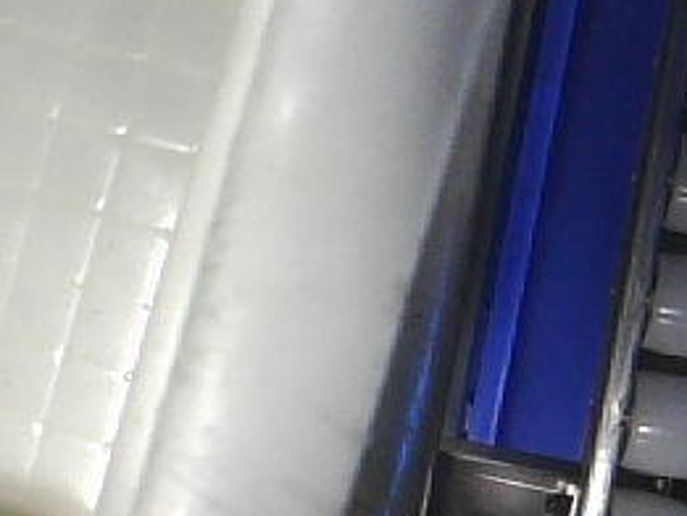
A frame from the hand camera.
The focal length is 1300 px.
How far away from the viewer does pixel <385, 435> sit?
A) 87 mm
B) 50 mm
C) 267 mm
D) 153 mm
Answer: A)
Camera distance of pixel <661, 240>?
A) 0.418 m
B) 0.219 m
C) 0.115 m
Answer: A)
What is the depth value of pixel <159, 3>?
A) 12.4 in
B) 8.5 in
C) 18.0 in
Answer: A)
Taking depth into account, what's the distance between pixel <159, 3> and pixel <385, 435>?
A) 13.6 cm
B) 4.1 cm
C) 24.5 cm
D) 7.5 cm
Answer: C)
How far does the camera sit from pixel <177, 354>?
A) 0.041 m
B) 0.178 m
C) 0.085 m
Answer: C)
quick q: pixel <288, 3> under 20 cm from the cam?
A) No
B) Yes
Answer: B)
